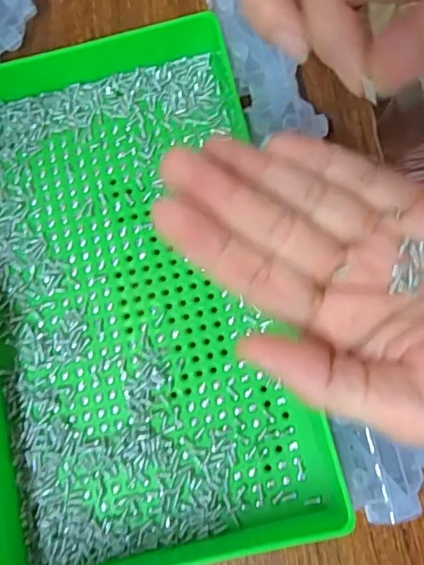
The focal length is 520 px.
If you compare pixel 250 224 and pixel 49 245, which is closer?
pixel 250 224

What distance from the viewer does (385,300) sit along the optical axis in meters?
0.183

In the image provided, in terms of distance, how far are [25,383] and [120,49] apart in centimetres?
17.3

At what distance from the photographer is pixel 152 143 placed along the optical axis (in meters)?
0.274

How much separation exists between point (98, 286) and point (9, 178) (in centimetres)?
7.7

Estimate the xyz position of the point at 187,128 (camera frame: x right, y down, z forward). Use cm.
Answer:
(-1.4, -8.0, 27.6)

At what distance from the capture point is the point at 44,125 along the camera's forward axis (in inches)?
10.92

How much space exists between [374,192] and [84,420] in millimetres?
166

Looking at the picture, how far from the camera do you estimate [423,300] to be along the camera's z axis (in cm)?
18.4

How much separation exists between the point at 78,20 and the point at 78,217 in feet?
0.409

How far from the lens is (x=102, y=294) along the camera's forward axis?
0.260 metres

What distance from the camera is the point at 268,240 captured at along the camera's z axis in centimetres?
17.8

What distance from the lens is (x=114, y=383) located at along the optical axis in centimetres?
25.3

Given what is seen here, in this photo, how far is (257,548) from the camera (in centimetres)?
21.1

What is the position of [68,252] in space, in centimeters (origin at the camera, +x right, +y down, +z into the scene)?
(-7.4, -1.5, 26.5)

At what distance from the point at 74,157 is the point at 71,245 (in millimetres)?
48

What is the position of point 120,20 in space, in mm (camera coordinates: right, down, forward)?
(-54, -152, 304)

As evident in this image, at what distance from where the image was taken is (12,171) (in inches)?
10.77

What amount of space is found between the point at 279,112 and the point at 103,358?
0.490 ft

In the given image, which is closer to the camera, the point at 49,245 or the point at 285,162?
the point at 285,162
